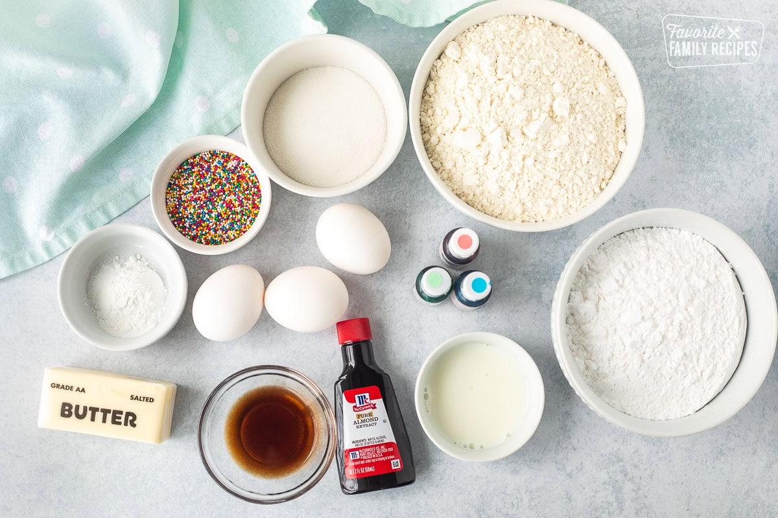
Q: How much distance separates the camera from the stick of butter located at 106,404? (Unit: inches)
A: approx. 16.5 in
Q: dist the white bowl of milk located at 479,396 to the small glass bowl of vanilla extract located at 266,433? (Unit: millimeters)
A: approx. 141 mm
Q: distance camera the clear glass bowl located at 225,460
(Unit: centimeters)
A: approx. 42.5 cm
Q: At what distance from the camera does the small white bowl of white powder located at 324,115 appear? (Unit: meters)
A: approx. 0.422 m
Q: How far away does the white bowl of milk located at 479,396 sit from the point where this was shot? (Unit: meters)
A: approx. 0.429 m
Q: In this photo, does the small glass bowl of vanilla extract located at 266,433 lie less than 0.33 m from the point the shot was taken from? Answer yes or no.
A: no
